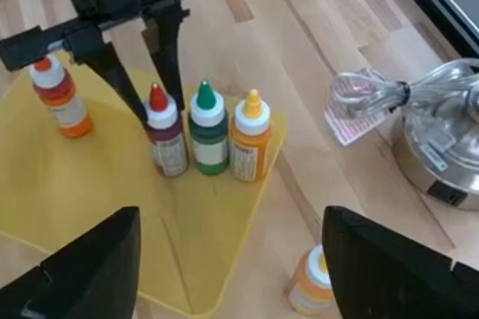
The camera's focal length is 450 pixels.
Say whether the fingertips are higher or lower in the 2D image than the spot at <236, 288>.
The fingertips are higher in the 2D image.
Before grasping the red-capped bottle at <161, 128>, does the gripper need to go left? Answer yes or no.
yes
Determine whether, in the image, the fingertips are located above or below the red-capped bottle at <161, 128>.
The fingertips appear below the red-capped bottle at <161, 128> in the image.
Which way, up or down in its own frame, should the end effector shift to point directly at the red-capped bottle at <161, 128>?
It's down in the gripper's frame.
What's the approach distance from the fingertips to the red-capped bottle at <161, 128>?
25.2 cm ahead.
